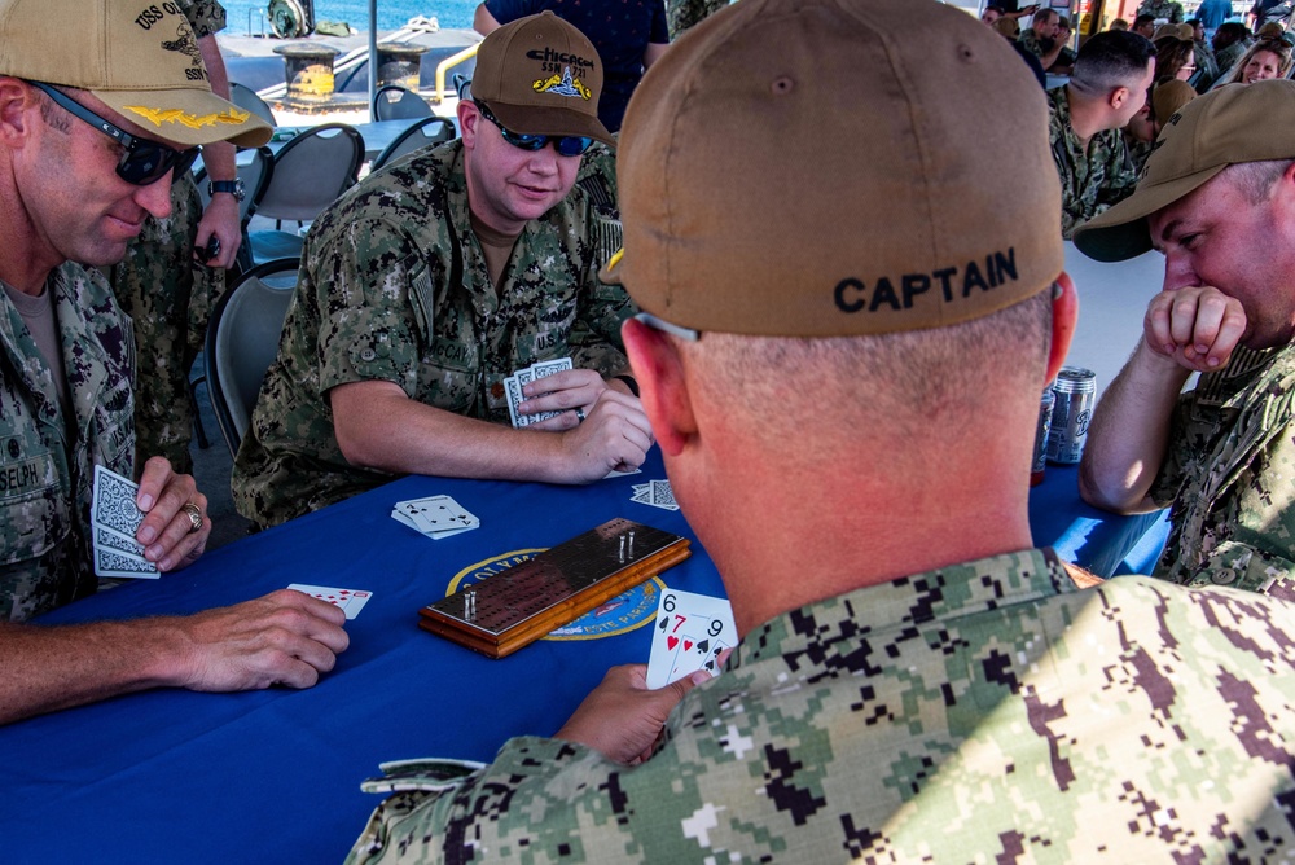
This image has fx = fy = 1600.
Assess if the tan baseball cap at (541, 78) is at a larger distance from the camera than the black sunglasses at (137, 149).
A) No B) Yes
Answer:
B
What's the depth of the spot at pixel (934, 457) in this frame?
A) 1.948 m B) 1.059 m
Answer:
B
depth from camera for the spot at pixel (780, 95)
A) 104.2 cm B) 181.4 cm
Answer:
A
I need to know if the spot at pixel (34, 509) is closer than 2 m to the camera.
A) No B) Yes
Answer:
B
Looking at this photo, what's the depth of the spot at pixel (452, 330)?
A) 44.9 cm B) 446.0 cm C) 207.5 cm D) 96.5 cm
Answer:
C
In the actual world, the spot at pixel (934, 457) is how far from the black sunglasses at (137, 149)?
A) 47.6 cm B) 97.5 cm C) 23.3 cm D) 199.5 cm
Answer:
B
